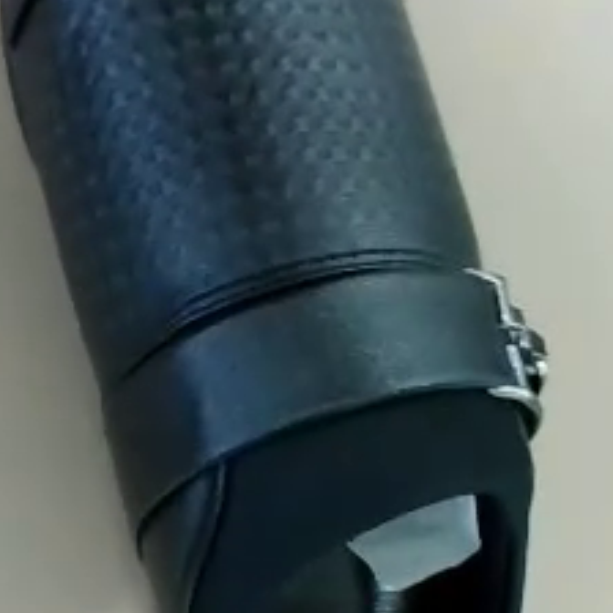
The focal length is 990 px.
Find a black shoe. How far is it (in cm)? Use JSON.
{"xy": [316, 373], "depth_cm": 15.6}
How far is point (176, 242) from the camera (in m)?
0.165
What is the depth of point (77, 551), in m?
0.244
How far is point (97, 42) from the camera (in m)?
0.168
